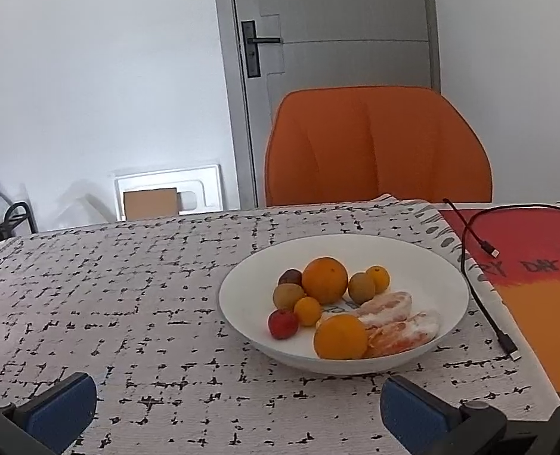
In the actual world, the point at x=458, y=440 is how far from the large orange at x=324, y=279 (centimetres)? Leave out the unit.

30.6

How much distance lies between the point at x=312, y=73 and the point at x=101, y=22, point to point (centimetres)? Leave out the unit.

89.8

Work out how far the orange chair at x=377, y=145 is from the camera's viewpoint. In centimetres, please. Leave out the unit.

91.4

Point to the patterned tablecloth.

x=163, y=330

